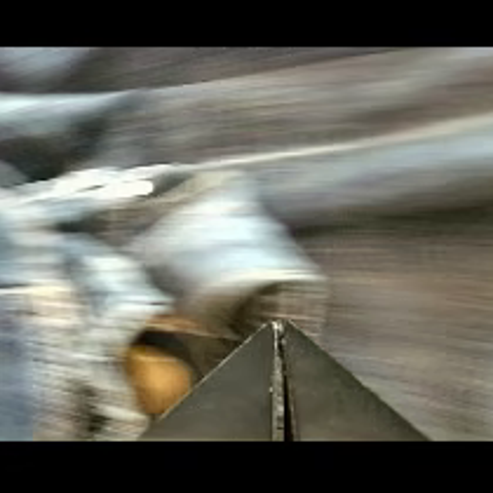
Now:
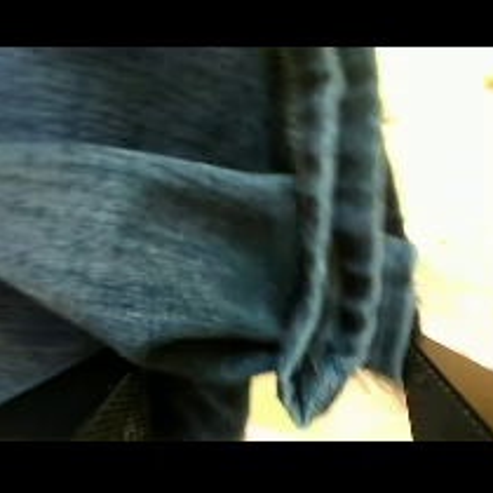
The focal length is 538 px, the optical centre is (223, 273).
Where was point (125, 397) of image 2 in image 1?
on the gripper
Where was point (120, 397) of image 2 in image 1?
on the gripper
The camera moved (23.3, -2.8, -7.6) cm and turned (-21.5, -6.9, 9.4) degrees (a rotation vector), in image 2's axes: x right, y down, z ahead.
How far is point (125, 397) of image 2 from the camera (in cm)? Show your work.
Same point in image 1: it moves with the camera, so can't triangulate
Depth ≈ 13.3 cm
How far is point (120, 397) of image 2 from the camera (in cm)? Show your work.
Same point in image 1: it moves with the camera, so can't triangulate
Depth ≈ 13.0 cm
